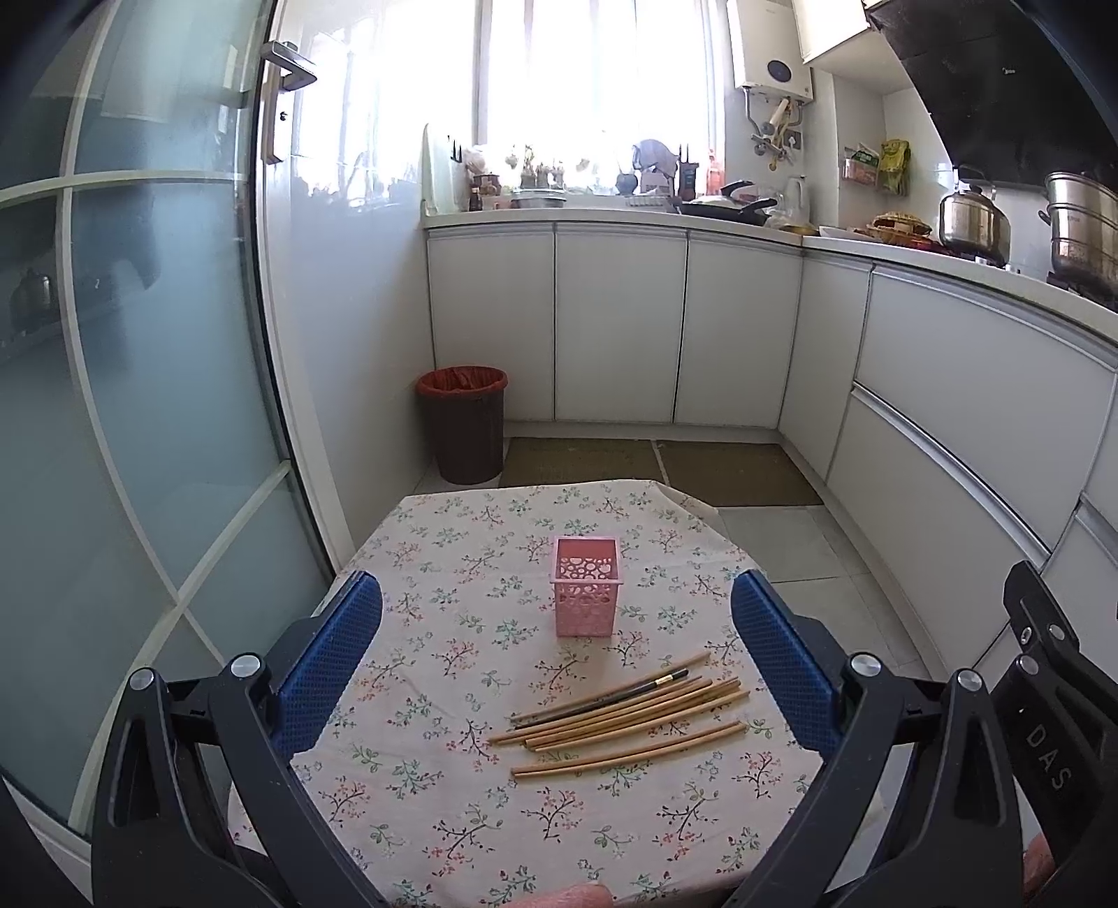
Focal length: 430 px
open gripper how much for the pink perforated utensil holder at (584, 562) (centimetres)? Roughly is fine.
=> Around 7 cm
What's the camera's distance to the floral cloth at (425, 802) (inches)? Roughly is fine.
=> Around 11 in
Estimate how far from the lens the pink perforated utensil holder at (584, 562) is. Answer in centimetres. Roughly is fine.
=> Around 51 cm
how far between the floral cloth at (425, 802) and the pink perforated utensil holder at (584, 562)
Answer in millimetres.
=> Around 329 mm
